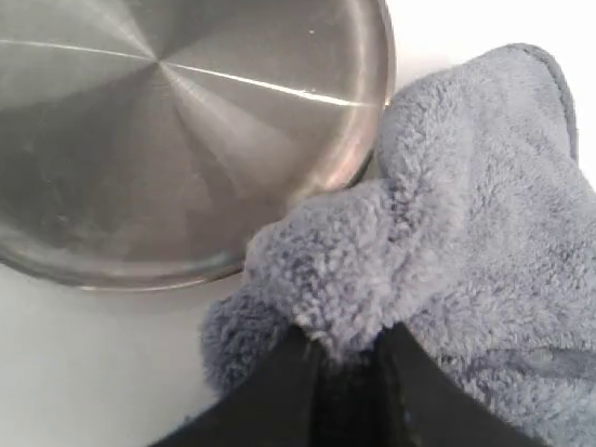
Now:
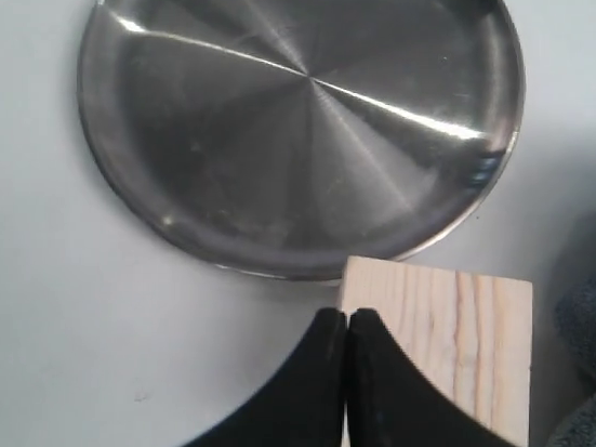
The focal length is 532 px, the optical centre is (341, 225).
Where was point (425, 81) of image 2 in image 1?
[292, 55]
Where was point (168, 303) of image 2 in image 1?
[0, 328]
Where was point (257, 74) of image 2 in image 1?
[100, 60]
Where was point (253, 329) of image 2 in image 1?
[99, 350]
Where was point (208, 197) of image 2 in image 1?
[43, 204]
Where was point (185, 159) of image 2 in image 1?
[16, 163]
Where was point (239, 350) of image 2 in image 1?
[83, 375]
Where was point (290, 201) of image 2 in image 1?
[140, 202]
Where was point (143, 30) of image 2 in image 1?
out of view
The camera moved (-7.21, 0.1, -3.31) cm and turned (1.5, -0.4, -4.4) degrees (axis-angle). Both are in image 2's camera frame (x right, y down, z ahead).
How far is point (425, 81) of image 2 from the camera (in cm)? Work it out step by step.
Same point in image 1: (292, 55)
Lens distortion: small
Corrected for the turn = (292, 55) rotated by (-1.5, 0.4, 4.4) degrees = (309, 67)
Shift in x = 309 - 425 = -116 px
Pixels from centre = 309 - 341 = -32 px
Depth = (focal length * move right - pixels from centre * move ahead) / shift = (532 * (-7.21) - (-32) * (-3.31)) / (-116) = (-3835.72 - 105.92) / (-116) = -3941.64 / (-116) = 34.0 cm
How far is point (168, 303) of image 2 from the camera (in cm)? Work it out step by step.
Same point in image 1: (0, 328)
Lens distortion: small
Corrected for the turn = (0, 328) rotated by (-1.5, 0.4, 4.4) degrees = (-4, 316)
Shift in x = -4 - 168 = -172 px
Pixels from centre = -4 - 341 = -345 px
Depth = (focal length * move right - pixels from centre * move ahead) / shift = (532 * (-7.21) - (-345) * (-3.31)) / (-172) = (-3835.72 - 1141.95) / (-172) = -4977.67 / (-172) = 28.9 cm
